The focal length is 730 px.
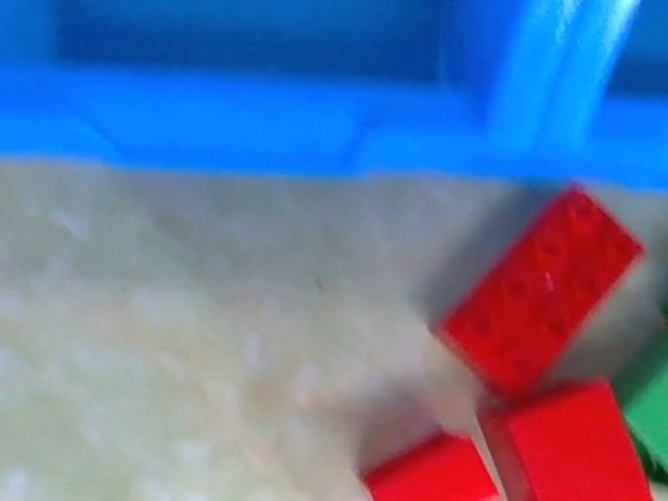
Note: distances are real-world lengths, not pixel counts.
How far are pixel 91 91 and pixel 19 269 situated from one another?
7.5 cm

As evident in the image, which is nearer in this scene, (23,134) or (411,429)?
(23,134)

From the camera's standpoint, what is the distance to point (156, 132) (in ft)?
0.631

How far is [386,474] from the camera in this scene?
199 millimetres

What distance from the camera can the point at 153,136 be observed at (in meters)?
0.195

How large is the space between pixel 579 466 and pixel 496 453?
28 mm

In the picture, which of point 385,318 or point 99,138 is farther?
point 385,318

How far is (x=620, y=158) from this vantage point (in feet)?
0.656

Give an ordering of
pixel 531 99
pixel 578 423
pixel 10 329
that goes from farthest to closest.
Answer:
pixel 10 329 > pixel 578 423 > pixel 531 99

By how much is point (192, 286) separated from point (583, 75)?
13.0 cm

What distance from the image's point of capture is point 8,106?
0.590 feet

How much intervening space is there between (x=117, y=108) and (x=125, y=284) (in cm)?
6.6

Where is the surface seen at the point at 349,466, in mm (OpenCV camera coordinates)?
(5, 67, 223)

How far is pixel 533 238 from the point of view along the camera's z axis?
219 mm

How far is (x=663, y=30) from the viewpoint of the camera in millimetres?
257

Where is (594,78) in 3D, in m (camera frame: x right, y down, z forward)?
(0.062, -0.041, 0.174)

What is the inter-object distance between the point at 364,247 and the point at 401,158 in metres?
0.040

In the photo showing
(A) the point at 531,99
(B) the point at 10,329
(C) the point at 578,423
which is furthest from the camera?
(B) the point at 10,329

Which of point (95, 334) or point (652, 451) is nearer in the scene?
point (652, 451)

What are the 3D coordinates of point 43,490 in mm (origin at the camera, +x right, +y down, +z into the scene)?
(-87, 72, 215)

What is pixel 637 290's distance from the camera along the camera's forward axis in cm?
24.1

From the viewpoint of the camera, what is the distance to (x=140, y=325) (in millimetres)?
227

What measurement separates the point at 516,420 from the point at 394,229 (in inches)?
2.91
